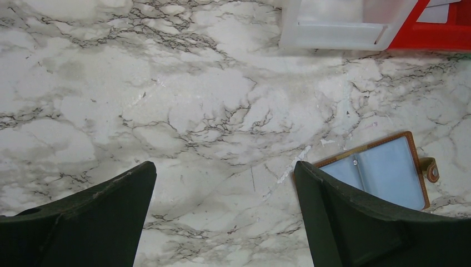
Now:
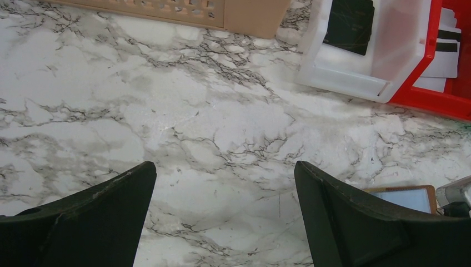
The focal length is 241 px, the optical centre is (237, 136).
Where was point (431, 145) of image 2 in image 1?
[412, 86]
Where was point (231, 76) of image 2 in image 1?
[175, 44]
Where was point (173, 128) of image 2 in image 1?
[121, 116]
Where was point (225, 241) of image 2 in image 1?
[202, 224]
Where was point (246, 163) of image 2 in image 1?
[209, 140]
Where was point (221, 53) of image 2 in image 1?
[157, 18]
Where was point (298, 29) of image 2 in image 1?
out of view
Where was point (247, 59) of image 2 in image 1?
[190, 20]
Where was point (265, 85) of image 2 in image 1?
[216, 48]
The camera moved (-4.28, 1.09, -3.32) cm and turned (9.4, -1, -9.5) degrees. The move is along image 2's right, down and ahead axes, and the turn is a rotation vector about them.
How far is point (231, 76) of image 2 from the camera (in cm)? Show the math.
Match in image 1: (175, 44)
Lens distortion: small
With the camera's turn undone = (175, 44) rotated by (-9.4, 1, 9.5) degrees = (194, 79)
Disparity in x = 194 - 231 = -37 px
Pixels from centre = 194 - 237 = -43 px
Depth = (focal length × move right - pixels from centre × move ahead) / disparity = (241 × (-4.28) - (-43) × (-3.32)) / (-37) = (-1031.48 - 142.76) / (-37) = -1174.24 / (-37) = 31.7 cm
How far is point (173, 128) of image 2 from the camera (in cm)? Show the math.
Match in image 1: (121, 116)
Lens distortion: small
With the camera's turn undone = (121, 116) rotated by (-9.4, 1, 9.5) degrees = (128, 137)
Disparity in x = 128 - 173 = -45 px
Pixels from centre = 128 - 237 = -109 px
Depth = (focal length × move right - pixels from centre × move ahead) / disparity = (241 × (-4.28) - (-109) × (-3.32)) / (-45) = (-1031.48 - 361.88) / (-45) = -1393.36 / (-45) = 31.0 cm
